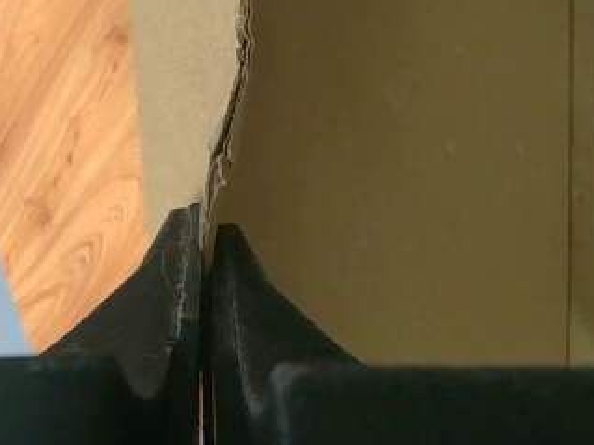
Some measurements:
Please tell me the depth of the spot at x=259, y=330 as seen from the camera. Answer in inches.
It's about 3.5 inches away.
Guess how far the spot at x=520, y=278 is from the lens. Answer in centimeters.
About 26.4 centimeters from the camera.
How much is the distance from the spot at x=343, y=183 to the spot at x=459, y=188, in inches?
Around 2.0 inches.
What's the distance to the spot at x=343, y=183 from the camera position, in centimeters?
Approximately 19.9 centimeters.
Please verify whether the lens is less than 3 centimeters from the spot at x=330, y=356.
No.
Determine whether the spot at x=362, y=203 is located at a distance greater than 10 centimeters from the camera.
Yes.
